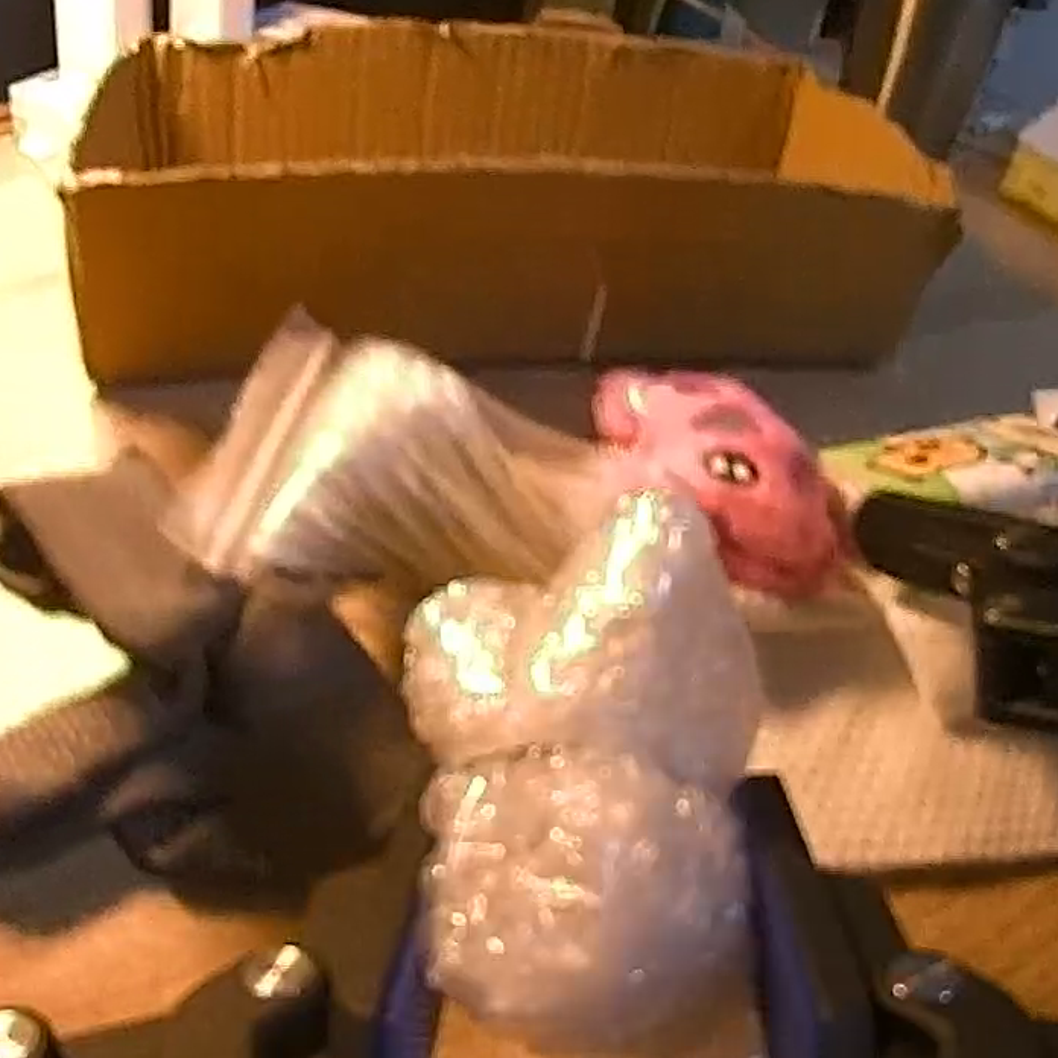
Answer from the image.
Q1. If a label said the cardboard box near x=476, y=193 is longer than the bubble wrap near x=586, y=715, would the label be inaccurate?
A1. No

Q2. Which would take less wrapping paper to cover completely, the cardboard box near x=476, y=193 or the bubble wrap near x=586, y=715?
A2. The bubble wrap

